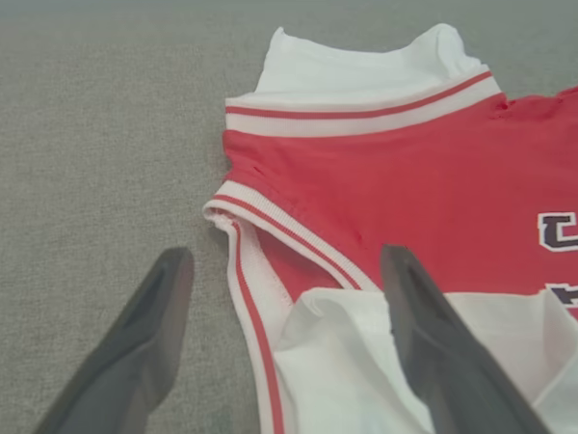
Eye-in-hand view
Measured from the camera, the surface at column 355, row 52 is 30.8cm away.
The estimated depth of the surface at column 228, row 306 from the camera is 19.2cm.
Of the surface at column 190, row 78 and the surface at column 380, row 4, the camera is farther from the surface at column 380, row 4.
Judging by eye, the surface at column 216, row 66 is 30.9cm from the camera.
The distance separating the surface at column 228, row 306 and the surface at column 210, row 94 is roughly 14.3cm.
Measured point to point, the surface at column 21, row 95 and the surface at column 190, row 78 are 9.9cm apart.
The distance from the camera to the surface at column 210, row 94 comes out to 28.2cm.
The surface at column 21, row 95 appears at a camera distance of 27.9cm.
